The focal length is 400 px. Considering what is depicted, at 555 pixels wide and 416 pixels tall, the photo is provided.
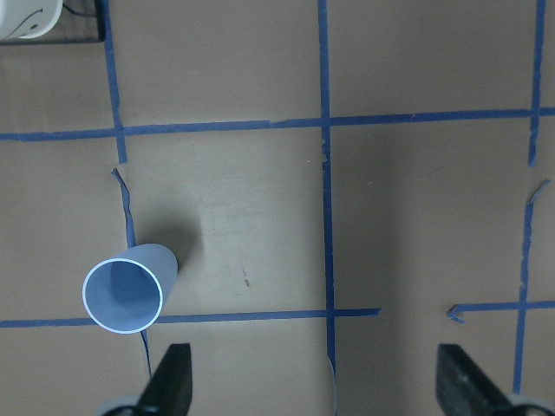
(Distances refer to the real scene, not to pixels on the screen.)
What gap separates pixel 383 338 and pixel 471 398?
1.368ft

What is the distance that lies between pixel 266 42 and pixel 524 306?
44.8 cm

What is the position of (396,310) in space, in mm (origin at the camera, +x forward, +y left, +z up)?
(507, -147, -128)

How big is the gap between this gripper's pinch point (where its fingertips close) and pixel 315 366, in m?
0.39

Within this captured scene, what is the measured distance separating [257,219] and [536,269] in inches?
13.75

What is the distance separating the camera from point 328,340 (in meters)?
0.52

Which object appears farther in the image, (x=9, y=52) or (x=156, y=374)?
(x=9, y=52)

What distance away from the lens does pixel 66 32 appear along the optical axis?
1.468ft

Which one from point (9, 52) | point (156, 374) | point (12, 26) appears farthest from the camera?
point (9, 52)

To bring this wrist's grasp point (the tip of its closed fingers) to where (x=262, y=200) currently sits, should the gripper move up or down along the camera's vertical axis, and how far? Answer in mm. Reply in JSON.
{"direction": "up", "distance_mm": 68}

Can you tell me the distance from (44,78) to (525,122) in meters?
0.55

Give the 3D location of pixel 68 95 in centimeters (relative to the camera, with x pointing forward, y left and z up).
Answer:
(46.3, 24.3, 13.2)

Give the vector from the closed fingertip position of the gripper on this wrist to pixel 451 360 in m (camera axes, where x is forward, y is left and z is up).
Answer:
(-0.027, -0.045, 0.007)

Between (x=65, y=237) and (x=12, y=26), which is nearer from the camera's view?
(x=12, y=26)

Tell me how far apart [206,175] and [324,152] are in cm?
14.2

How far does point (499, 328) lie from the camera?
0.51 m

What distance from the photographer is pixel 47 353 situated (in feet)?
1.72

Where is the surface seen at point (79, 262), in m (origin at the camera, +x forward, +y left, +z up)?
(0.502, 0.250, -0.066)

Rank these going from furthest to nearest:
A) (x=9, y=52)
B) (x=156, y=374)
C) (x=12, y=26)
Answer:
(x=9, y=52) > (x=12, y=26) > (x=156, y=374)

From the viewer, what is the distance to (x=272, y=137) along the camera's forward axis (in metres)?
0.47

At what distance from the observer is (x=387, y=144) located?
46.9cm

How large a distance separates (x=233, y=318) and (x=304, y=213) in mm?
163

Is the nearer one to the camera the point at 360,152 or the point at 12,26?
the point at 12,26

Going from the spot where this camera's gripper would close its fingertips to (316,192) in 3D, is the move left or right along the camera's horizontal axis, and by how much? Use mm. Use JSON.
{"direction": "right", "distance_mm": 31}

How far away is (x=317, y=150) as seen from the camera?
1.547ft

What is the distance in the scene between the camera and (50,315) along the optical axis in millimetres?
515

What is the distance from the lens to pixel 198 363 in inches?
20.68
